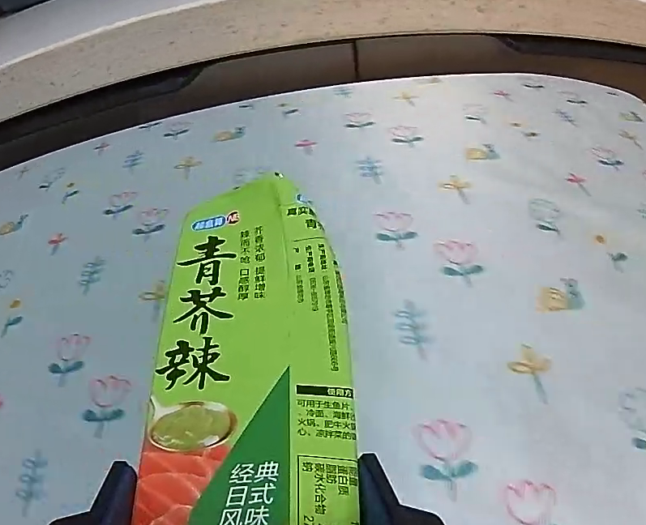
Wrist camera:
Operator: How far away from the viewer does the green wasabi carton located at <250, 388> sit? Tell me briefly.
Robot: I'd say 12.1 centimeters.
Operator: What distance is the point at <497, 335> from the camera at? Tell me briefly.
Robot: Looks like 15.8 centimeters.
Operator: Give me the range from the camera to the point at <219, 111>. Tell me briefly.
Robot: 30.7 centimeters or so.
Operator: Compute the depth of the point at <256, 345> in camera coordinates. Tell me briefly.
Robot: 13.1 centimeters, roughly.
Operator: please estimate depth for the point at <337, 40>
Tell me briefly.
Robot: Estimated at 31.8 centimeters.
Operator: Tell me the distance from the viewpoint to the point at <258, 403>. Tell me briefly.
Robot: Close to 11.7 centimeters.
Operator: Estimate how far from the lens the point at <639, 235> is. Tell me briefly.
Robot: About 19.0 centimeters from the camera.
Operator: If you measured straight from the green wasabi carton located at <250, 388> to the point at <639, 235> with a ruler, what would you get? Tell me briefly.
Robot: Approximately 17.8 centimeters.
